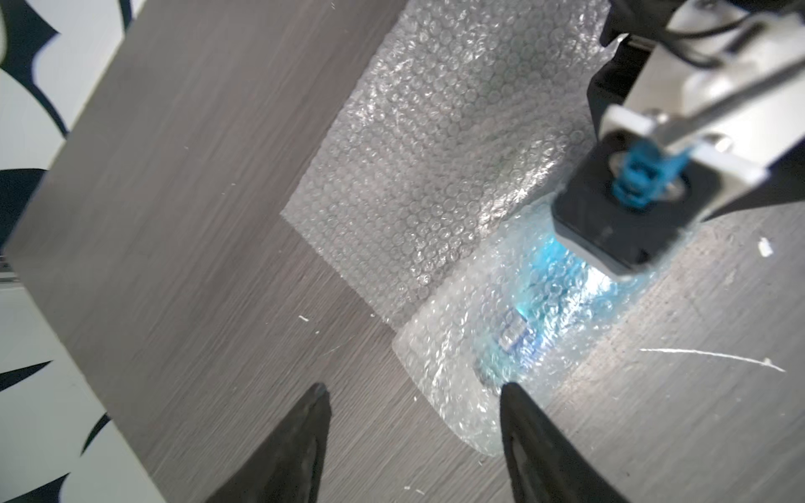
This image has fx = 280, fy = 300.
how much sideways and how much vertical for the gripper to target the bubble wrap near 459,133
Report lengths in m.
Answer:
right by 0.040 m, up by 0.059 m
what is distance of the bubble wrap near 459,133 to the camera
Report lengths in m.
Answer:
0.227 m
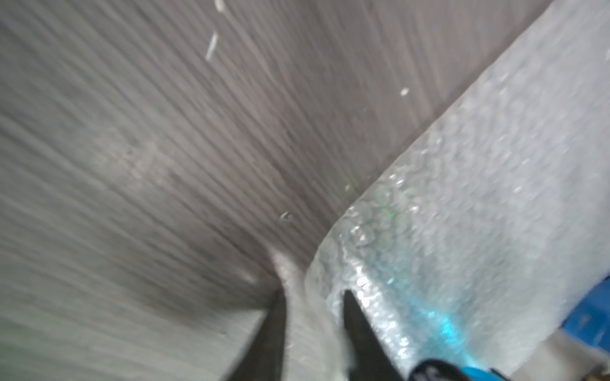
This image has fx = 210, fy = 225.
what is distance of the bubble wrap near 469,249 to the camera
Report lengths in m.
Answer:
0.124 m
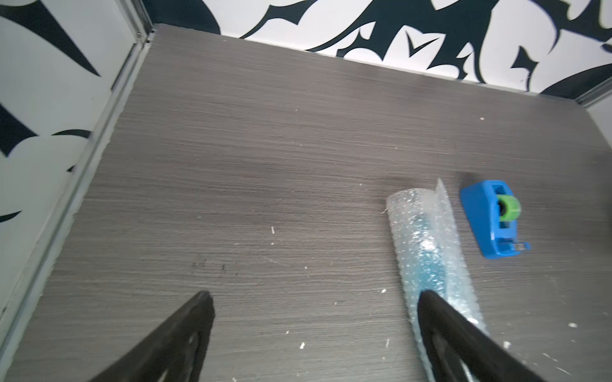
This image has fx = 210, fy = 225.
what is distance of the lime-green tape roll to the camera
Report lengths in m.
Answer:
0.337 m
